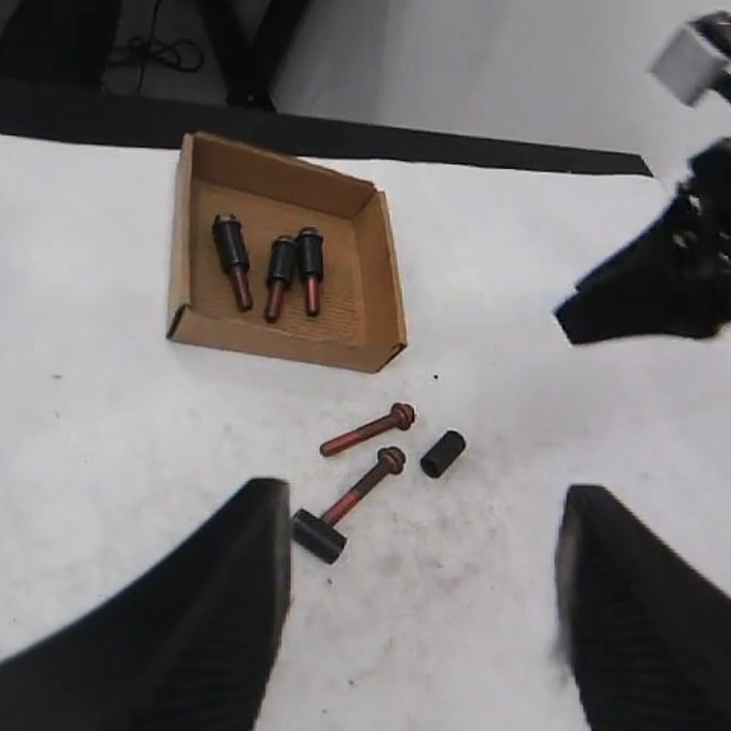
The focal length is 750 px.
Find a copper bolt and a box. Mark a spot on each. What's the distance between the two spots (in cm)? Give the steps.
Copper bolt: pixel (399, 418), depth ≈ 51.4 cm
Box: pixel (277, 194), depth ≈ 58.0 cm
Difference across the image ≈ 19.1 cm
Depth difference = 58.0 − 51.4 = 6.6 cm
Distance = √(difference across the image² + depth difference²) = √(19.1² + 6.6²) = 20.2 cm
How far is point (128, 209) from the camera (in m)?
0.516
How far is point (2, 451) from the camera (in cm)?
39.2
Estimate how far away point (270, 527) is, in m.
0.103
